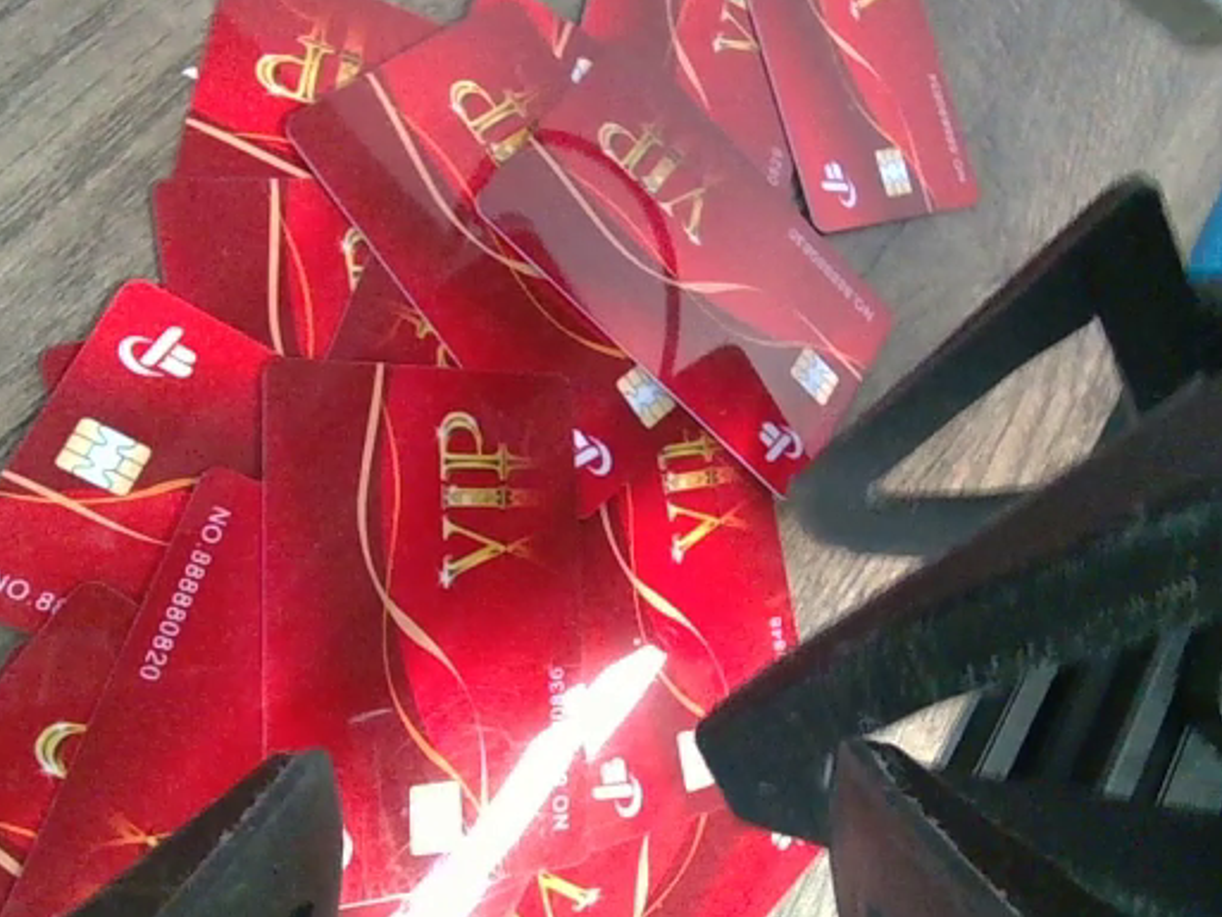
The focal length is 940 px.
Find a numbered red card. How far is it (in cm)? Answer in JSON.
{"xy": [151, 408], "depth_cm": 14.3}
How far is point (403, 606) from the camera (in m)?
0.153
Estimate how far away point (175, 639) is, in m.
0.138
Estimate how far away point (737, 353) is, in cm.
18.8
